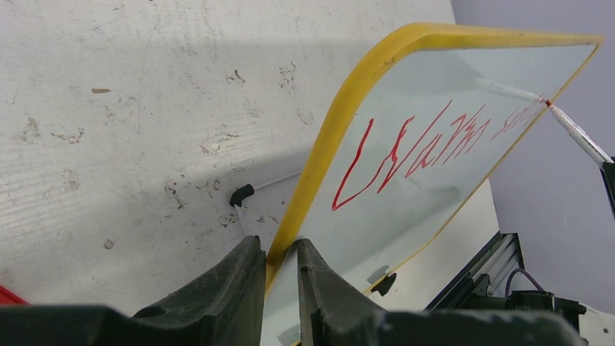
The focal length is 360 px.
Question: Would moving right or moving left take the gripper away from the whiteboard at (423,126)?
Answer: left

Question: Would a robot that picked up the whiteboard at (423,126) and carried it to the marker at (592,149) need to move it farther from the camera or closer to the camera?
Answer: farther

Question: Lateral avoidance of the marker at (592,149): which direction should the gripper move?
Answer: left

